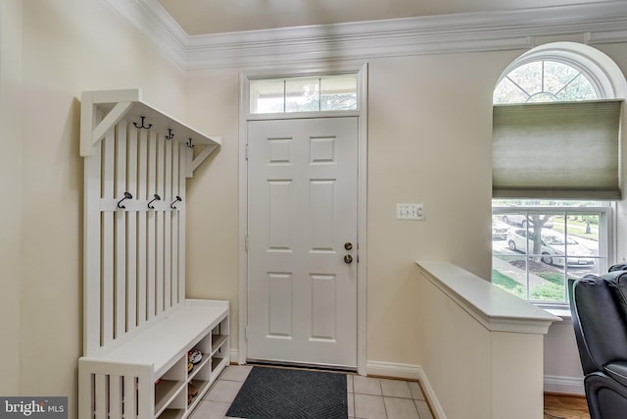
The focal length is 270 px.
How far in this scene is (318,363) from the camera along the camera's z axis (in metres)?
2.14

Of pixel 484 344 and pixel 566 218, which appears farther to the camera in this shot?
pixel 566 218

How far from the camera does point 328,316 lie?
2137 millimetres

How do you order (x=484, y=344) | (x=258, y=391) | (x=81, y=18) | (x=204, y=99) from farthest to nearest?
(x=204, y=99), (x=258, y=391), (x=81, y=18), (x=484, y=344)

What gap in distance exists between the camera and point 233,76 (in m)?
2.24

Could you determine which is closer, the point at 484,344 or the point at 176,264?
the point at 484,344

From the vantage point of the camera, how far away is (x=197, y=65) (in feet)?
7.45

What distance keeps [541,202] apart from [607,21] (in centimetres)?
130

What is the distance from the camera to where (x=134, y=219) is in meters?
1.64

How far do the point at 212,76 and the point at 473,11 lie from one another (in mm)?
2033

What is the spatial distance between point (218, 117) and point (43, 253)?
1.50m

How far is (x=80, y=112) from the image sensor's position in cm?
135

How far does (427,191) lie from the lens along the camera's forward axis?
6.73 feet

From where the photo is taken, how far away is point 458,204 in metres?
2.02

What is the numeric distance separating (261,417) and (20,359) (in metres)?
1.23

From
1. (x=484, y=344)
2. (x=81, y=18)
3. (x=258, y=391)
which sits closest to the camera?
(x=484, y=344)

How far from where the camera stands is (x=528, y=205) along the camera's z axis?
6.89 ft

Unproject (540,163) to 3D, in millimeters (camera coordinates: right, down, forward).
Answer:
(1703, -346, 2023)

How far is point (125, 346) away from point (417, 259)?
6.45ft

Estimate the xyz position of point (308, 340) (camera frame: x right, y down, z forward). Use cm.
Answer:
(-4, 104, 216)

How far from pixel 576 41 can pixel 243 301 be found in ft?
10.3

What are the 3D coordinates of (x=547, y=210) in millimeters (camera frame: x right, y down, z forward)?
(1797, 8, 2072)

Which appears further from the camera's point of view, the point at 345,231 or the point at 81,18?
the point at 345,231
